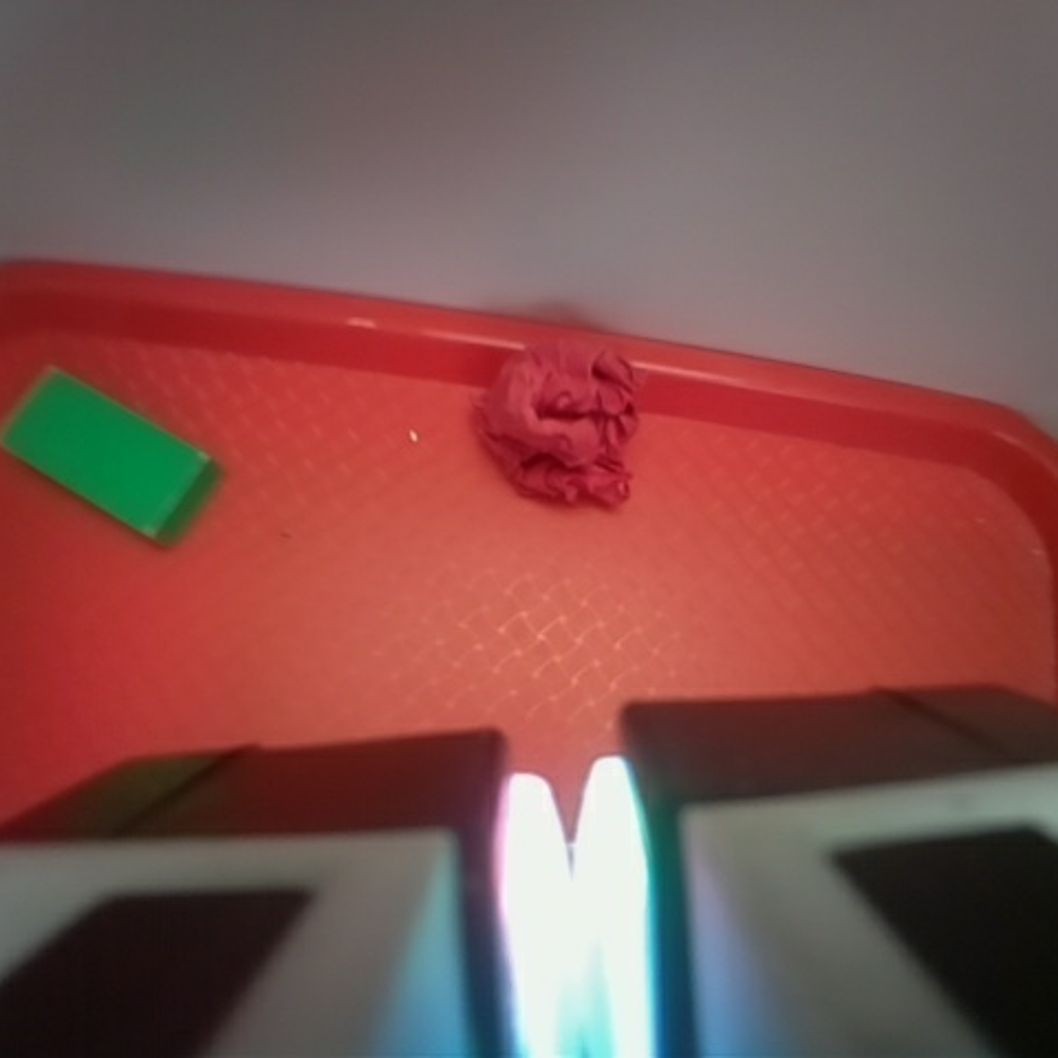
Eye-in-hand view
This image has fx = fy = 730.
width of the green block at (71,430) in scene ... 3cm
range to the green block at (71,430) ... 20cm
